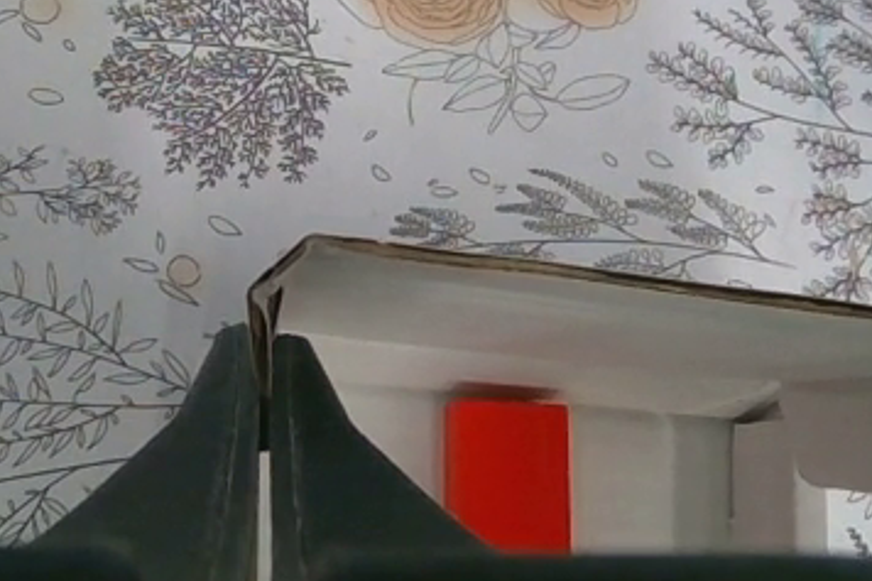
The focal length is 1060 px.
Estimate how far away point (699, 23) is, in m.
0.277
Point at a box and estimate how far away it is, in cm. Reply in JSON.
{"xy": [843, 388], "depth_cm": 19.0}
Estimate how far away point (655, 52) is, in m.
0.273
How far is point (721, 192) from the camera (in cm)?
26.6
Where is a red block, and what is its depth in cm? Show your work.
Position in the image: (503, 435)
Edge pixels: (444, 475), (569, 475)
Size in pixels = 569 - 444 = 125 px
Physical size ≈ 2.7 cm
Depth = focal length * physical size / size in pixels = 1060 * 2.7 / 125 = 22.9 cm
